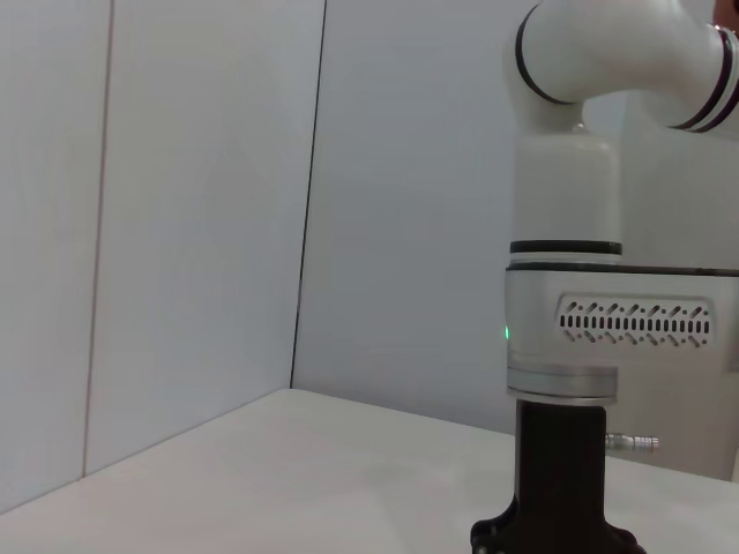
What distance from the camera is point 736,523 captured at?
66.7cm

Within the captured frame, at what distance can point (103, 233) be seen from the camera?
0.595m

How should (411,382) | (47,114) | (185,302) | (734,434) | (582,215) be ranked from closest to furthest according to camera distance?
(582,215)
(47,114)
(185,302)
(411,382)
(734,434)

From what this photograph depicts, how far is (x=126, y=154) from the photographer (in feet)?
1.996

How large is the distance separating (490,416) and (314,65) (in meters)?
0.508

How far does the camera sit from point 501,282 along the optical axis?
892 mm

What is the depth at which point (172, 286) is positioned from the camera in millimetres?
693

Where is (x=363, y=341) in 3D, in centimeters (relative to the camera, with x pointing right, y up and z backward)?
(0.2, -8.2, -94.3)

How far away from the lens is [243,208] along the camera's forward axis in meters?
0.797

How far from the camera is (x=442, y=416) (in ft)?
3.009

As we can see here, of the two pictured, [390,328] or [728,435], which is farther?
[728,435]

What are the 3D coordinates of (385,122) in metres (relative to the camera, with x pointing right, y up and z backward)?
(0.030, 0.205, -0.914)

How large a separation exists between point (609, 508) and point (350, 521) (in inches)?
10.14

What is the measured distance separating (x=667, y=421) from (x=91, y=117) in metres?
1.541

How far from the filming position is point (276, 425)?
0.809 meters

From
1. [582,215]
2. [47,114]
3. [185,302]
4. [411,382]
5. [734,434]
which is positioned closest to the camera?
[582,215]

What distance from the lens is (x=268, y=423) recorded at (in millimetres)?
810

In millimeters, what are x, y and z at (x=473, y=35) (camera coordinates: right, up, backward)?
(138, 303, -871)

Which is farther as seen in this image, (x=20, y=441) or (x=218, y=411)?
(x=218, y=411)

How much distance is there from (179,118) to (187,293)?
174mm

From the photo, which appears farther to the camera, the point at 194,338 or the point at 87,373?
the point at 194,338

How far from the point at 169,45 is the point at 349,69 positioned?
324 millimetres

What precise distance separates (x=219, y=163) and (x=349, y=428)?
338 millimetres
